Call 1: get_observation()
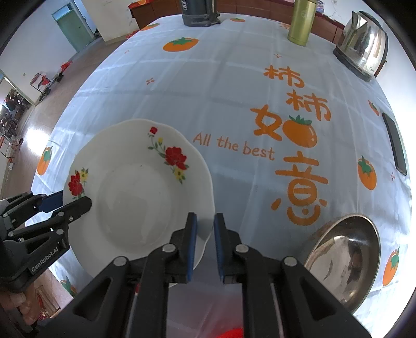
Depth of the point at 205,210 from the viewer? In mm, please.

127

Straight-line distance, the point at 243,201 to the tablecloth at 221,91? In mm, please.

171

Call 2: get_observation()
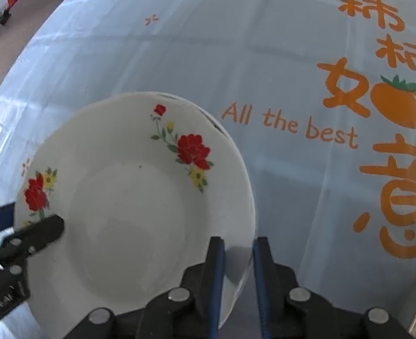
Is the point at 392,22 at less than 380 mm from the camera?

yes

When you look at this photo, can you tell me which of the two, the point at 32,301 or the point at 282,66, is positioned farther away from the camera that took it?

point at 282,66

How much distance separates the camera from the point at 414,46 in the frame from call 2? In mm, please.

183

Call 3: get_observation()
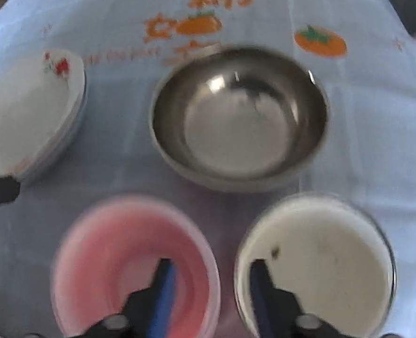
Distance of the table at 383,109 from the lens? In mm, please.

253

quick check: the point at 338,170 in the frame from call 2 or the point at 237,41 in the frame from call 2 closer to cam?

point at 338,170 in the frame from call 2

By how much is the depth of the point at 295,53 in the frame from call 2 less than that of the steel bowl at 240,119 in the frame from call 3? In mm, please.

43

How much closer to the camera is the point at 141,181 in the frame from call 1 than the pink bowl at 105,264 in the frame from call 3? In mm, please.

42

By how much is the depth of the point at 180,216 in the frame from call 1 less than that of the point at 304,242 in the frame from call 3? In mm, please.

63

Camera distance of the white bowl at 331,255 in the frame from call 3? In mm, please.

202

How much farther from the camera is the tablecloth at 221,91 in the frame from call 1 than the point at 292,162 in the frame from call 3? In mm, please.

34

